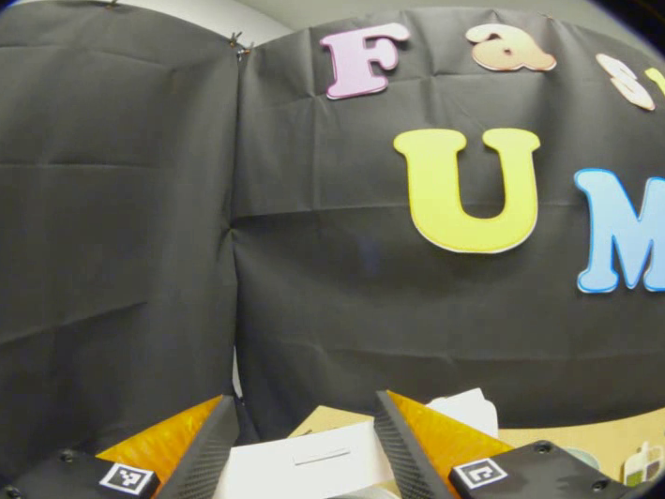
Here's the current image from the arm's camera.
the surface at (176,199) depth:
76 centimetres.
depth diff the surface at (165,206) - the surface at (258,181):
-17 centimetres.
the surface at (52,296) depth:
44 centimetres.
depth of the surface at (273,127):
89 centimetres.
